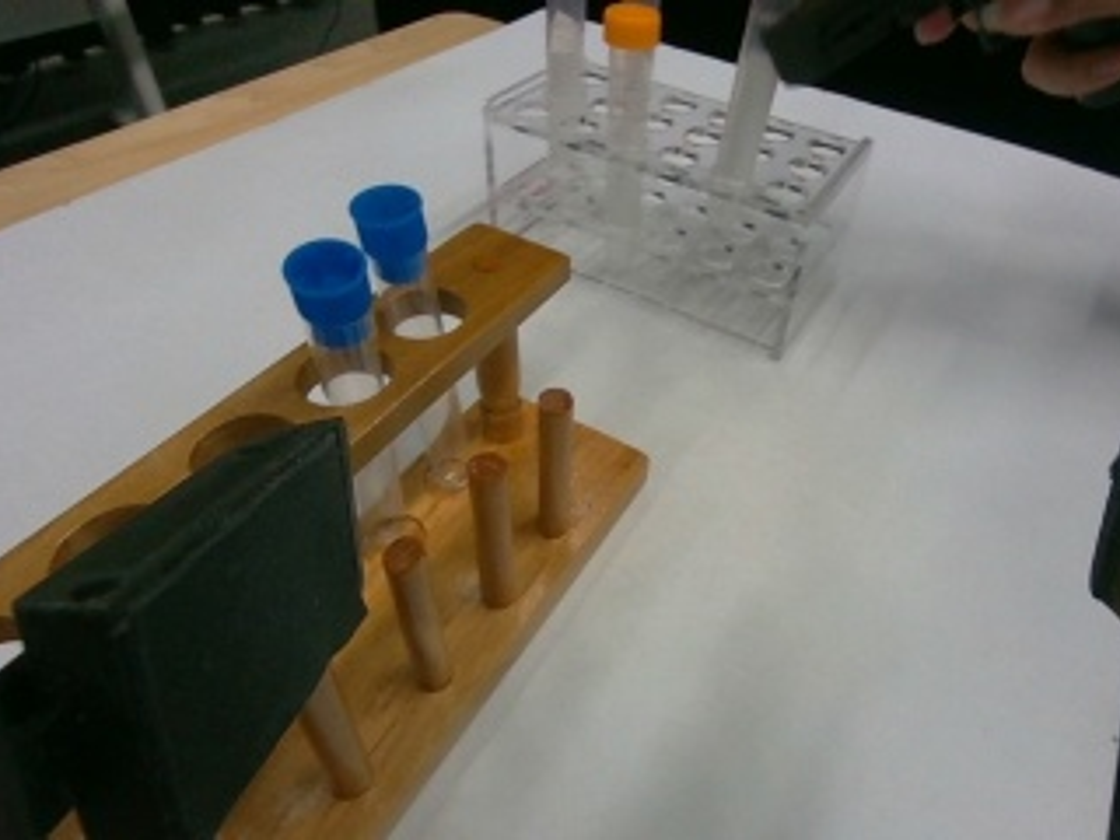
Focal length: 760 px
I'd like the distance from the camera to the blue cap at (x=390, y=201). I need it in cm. The depth is 17.4cm.
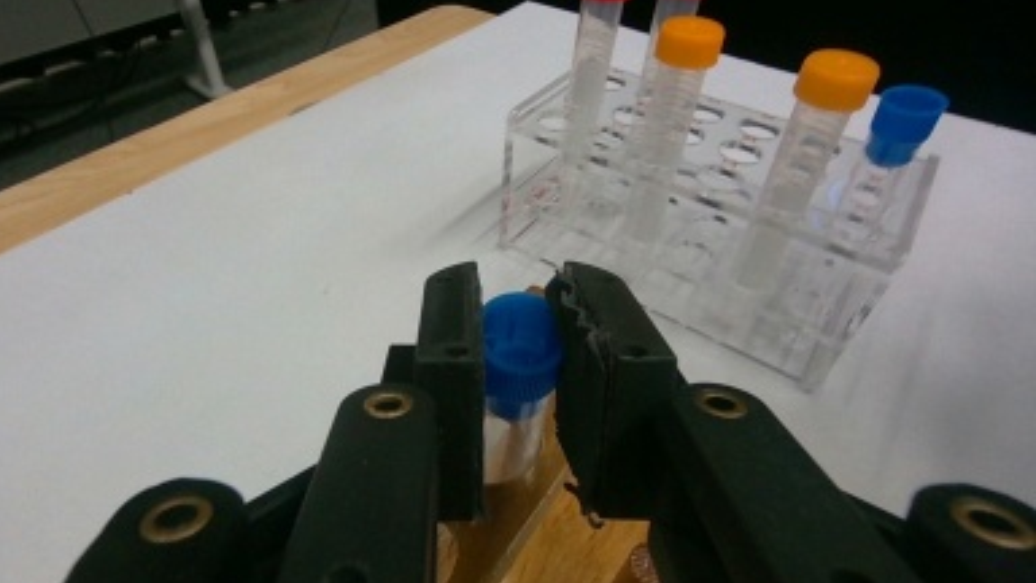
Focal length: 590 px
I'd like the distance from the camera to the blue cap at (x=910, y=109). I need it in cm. The depth is 16.6cm.
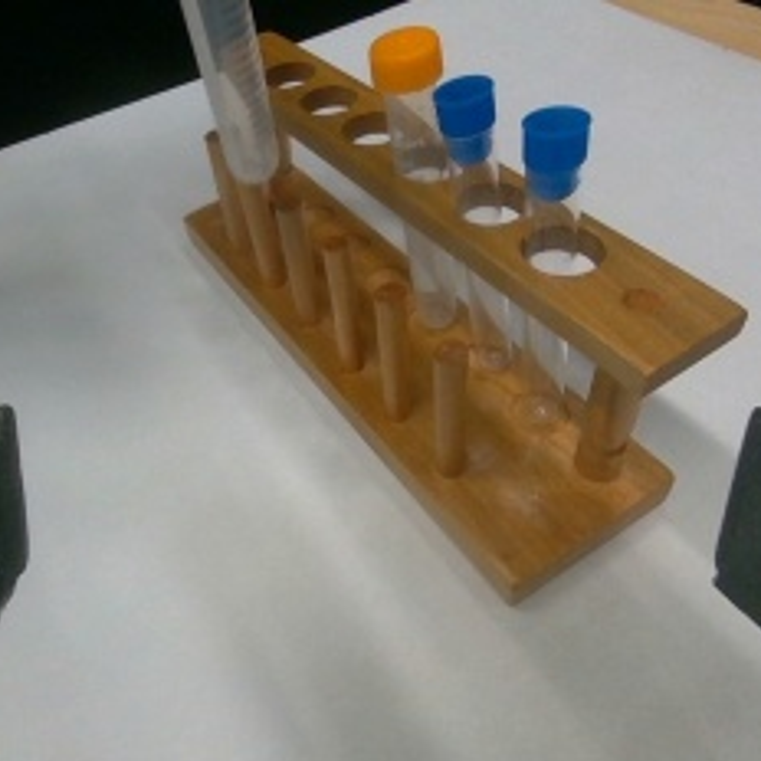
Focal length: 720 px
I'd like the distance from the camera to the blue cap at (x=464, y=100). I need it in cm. The depth is 18.9cm.
